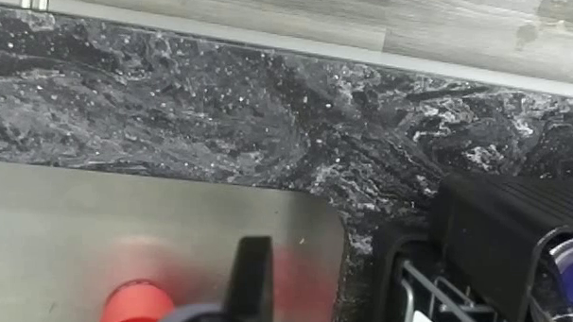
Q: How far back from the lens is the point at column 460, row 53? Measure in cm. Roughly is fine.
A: 140 cm
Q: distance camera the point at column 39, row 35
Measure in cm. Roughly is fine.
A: 39 cm
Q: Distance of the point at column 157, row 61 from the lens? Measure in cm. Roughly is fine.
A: 41 cm
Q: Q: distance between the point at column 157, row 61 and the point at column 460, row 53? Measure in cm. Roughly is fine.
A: 110 cm
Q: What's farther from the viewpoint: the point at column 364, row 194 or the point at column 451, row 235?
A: The point at column 364, row 194
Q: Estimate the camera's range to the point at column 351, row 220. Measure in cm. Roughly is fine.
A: 45 cm
